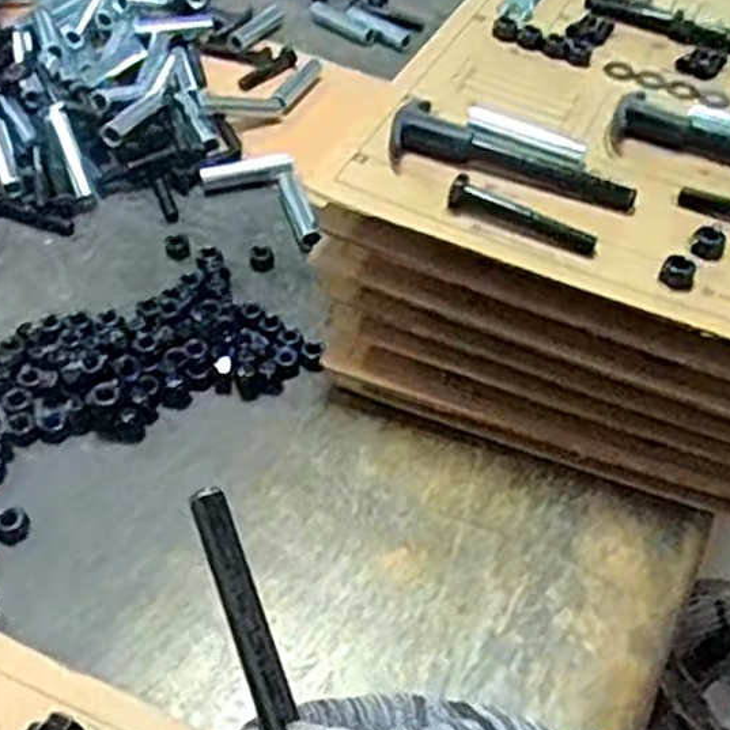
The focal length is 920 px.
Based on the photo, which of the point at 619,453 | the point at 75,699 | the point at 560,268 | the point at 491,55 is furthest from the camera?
the point at 491,55

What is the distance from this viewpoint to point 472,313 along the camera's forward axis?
1.546ft

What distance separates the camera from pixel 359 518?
48.0 centimetres

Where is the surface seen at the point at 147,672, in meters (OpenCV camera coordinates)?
(-0.099, 0.140, 0.419)

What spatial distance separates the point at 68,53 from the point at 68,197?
0.587 ft

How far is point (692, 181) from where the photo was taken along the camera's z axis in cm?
48.9

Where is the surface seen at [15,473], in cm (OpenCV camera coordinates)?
(-18.4, 5.8, 49.1)

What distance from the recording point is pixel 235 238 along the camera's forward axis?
640mm

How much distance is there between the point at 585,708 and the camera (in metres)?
0.415

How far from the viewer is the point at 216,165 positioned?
2.223 feet

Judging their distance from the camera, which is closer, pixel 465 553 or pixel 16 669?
pixel 16 669

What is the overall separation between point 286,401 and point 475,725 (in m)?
0.288

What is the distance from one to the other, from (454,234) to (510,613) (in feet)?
0.613

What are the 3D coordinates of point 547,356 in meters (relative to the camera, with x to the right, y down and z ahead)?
(0.094, -0.004, 0.470)

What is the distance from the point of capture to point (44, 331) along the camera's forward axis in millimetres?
558

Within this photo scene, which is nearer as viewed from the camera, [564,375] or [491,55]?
[564,375]

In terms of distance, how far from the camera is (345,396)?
0.540 m

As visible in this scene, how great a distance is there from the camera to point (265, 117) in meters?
0.731

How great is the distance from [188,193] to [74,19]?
236mm

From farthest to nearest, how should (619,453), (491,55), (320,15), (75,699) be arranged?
(320,15), (491,55), (619,453), (75,699)

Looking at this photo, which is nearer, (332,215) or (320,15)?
(332,215)

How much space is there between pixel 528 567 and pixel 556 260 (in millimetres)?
155

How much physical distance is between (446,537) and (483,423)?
0.071 m
